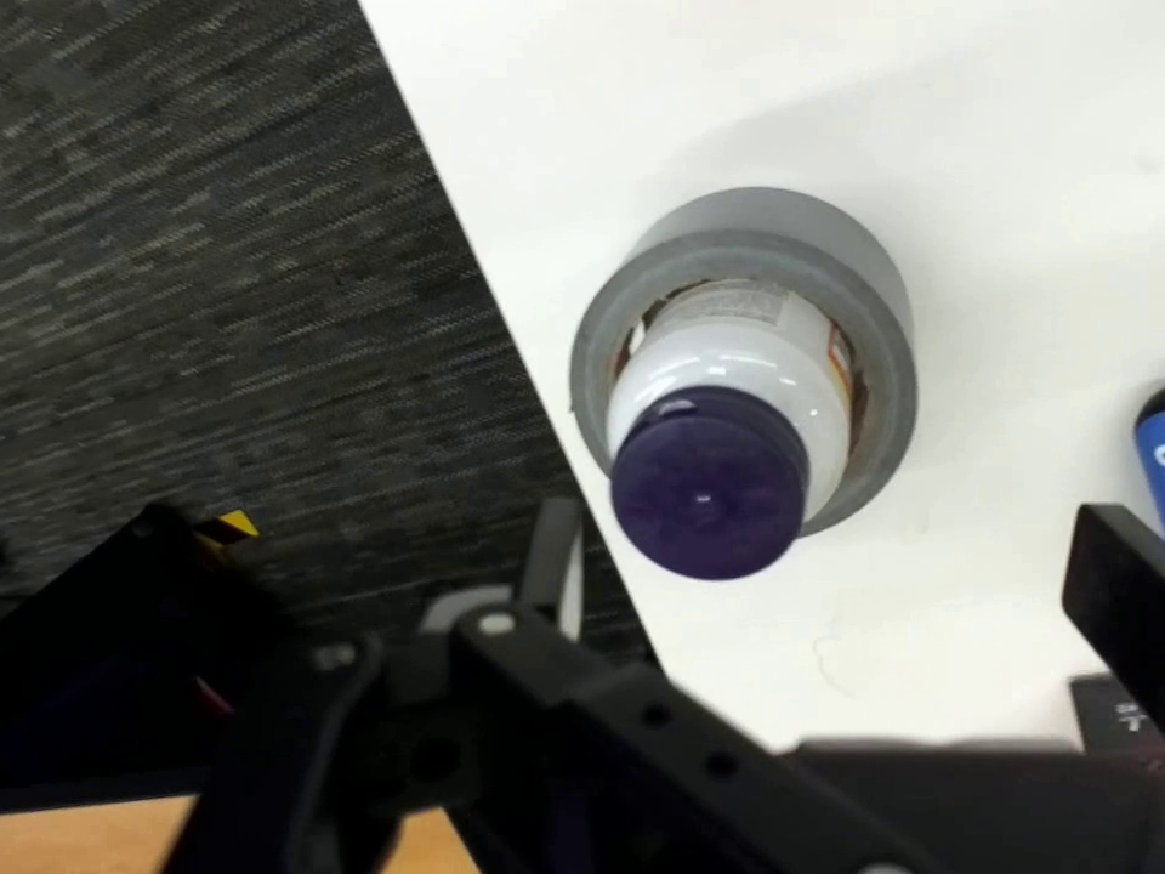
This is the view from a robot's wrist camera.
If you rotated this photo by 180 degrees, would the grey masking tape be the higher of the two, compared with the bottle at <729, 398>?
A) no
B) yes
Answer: A
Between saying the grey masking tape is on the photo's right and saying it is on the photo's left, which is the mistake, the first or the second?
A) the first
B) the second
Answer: B
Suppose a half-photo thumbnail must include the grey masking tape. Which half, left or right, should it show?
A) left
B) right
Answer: B
